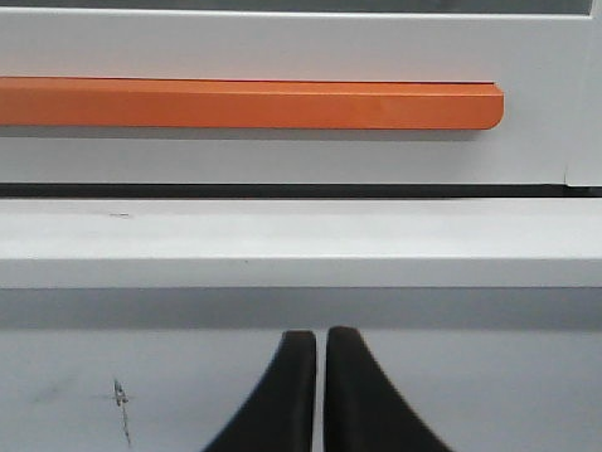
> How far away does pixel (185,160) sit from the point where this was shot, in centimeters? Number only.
37.4
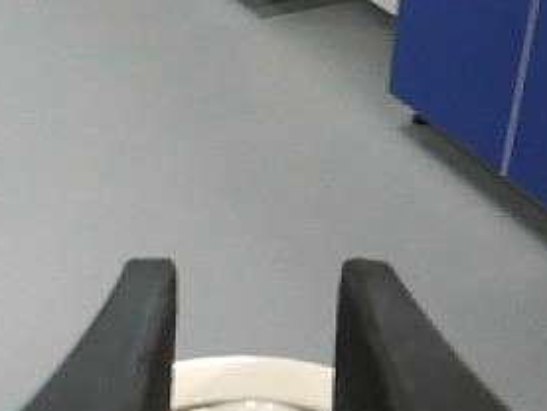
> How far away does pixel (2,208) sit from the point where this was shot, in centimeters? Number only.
193.9
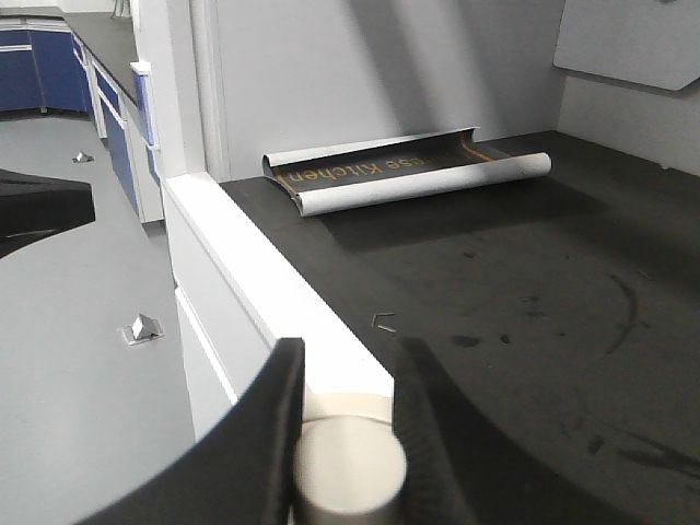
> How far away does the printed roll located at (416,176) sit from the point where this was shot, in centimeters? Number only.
77.5
